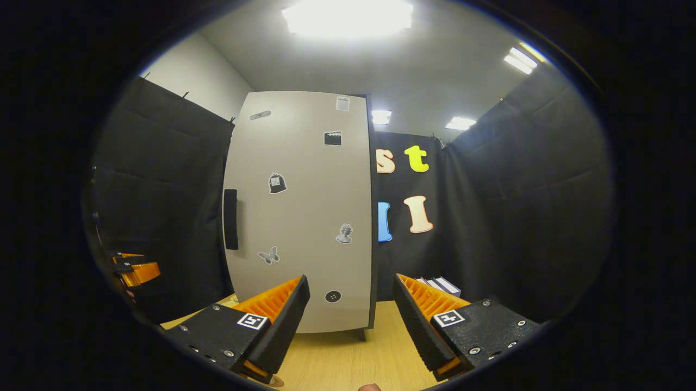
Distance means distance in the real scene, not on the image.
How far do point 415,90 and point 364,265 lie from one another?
2732 mm

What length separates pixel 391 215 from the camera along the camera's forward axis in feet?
3.751

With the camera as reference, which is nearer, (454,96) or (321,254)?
(321,254)

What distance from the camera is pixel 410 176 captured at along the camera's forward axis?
1.242 metres

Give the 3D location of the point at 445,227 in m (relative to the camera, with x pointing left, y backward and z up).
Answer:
(-0.672, -1.065, -0.227)

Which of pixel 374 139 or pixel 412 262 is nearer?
pixel 374 139

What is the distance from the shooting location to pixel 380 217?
114.2 cm

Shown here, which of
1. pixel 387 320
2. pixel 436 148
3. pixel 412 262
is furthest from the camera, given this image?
pixel 436 148

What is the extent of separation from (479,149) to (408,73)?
173.6 centimetres

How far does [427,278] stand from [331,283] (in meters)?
0.899

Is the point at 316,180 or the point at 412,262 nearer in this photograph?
the point at 316,180

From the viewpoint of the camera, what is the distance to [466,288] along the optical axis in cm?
74.3

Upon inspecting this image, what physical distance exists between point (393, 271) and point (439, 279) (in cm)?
51.1

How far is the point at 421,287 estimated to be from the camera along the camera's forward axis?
111 mm

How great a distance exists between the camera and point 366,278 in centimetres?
40.8

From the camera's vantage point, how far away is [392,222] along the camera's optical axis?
1127 mm

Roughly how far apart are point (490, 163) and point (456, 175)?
0.373m

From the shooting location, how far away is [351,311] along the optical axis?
0.393 meters

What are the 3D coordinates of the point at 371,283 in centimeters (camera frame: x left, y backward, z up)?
(-6.0, -40.6, -25.4)

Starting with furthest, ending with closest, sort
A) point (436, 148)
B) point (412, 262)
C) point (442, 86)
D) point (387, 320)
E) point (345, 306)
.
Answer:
point (442, 86), point (436, 148), point (412, 262), point (387, 320), point (345, 306)

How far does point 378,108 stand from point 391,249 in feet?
8.784

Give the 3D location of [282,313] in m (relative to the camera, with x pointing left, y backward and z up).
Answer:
(0.043, -0.082, -0.084)

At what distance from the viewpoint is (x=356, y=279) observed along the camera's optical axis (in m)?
0.406
